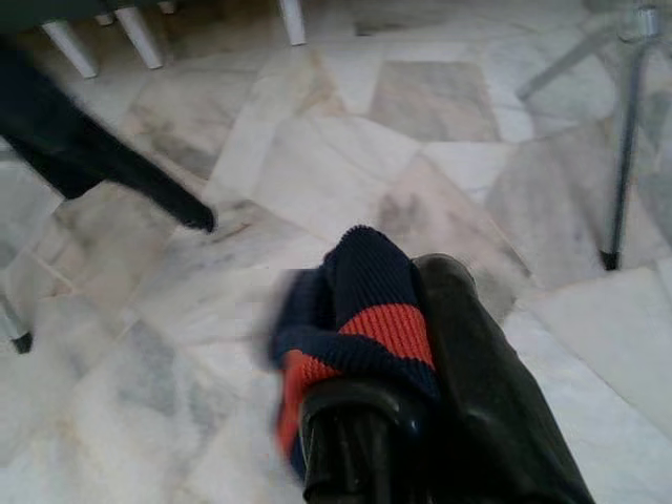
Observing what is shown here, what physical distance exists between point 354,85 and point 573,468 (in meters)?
1.052

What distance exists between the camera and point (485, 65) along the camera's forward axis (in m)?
0.999

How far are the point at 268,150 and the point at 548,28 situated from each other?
0.748 metres

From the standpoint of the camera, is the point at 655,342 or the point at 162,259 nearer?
the point at 655,342

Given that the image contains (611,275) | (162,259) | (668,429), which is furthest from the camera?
(162,259)

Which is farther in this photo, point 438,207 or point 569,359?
point 438,207

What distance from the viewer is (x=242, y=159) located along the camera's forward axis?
0.965m

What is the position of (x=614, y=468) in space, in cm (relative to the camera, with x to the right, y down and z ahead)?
(39.7, 31.8, 60.1)

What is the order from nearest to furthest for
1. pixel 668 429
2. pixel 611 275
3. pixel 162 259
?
1. pixel 668 429
2. pixel 611 275
3. pixel 162 259

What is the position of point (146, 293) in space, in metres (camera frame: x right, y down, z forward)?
(-0.378, 0.093, 0.835)

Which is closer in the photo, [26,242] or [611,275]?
[611,275]

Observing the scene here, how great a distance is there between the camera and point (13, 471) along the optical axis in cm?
70.6

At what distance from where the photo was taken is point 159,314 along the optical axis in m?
0.809

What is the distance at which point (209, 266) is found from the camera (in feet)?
2.774

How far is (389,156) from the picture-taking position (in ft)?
2.989

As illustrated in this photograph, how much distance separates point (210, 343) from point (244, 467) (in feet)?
0.716

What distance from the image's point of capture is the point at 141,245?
890mm

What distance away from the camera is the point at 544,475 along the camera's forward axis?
62 millimetres

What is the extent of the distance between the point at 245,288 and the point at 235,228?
14.0 cm

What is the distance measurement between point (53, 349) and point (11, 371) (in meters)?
0.081

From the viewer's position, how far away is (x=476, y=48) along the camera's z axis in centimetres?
103.2

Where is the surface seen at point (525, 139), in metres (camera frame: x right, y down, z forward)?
(0.400, -0.227, 0.891)

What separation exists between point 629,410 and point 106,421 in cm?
84.5
